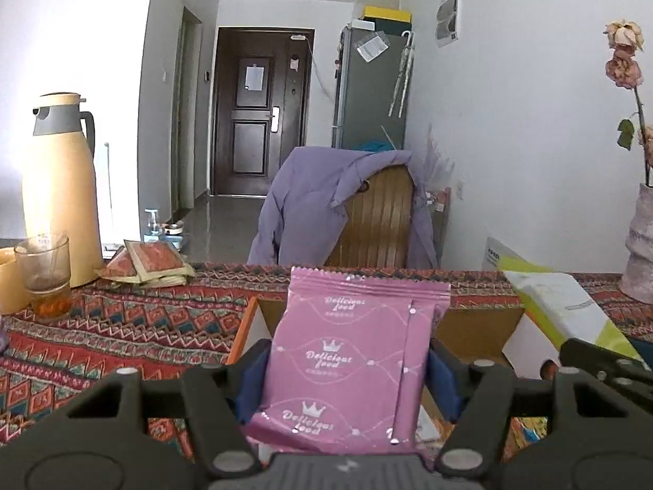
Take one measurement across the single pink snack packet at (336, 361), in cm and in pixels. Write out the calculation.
Physical size ~ 5.4 cm
Opposite edges: (271, 348), (423, 380)
Apparent size = sqrt((423 - 271)**2 + (380 - 348)**2) = 155 px
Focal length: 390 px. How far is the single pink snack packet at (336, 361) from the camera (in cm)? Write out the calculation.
Distance from the camera = focal length * physical size / apparent size = 390 * 5.4 / 155 = 13.6 cm
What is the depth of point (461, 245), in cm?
195.5
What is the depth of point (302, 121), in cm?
455.8
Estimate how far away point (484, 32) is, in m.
1.624
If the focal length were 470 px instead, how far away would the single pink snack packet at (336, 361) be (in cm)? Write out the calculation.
Distance from the camera = focal length * physical size / apparent size = 470 * 5.4 / 155 = 16.4 cm
